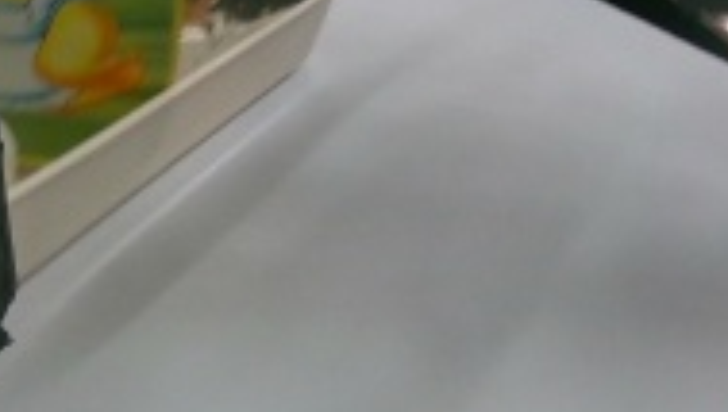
The distance between the lens and the spot at pixel (337, 86) is 36 centimetres.
The spot at pixel (552, 144) lies at roughly 38 centimetres from the camera.
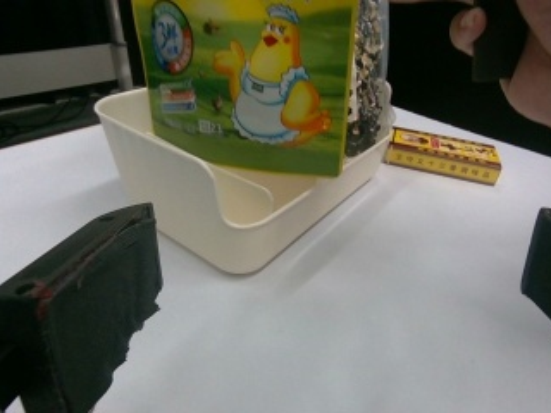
The distance between the lens and the spot at pixel (522, 222) is 33 centimetres.
The spot at pixel (167, 281) lies at roughly 25 centimetres from the camera.
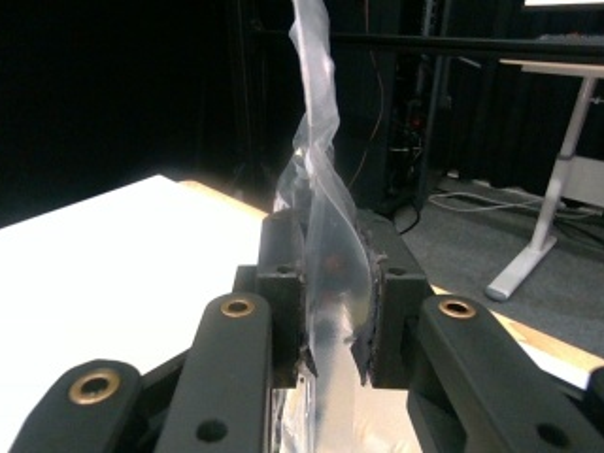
The distance between the lens and the spot at pixel (229, 93) is 150 centimetres.
The spot at pixel (318, 119) lies at roughly 9 centimetres from the camera.
